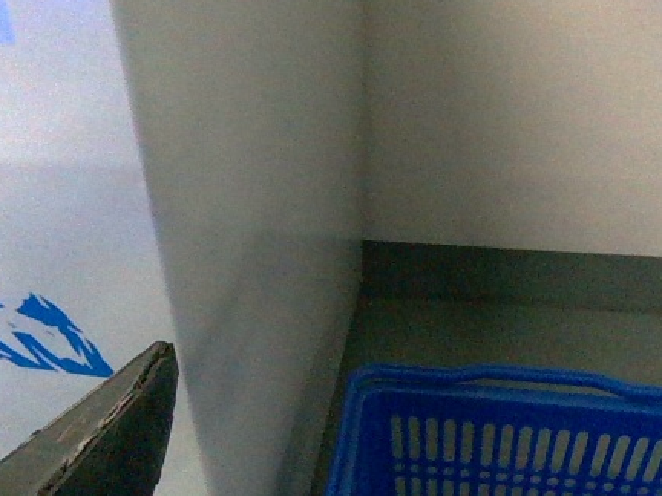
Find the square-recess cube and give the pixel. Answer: I can't find the square-recess cube in this picture.
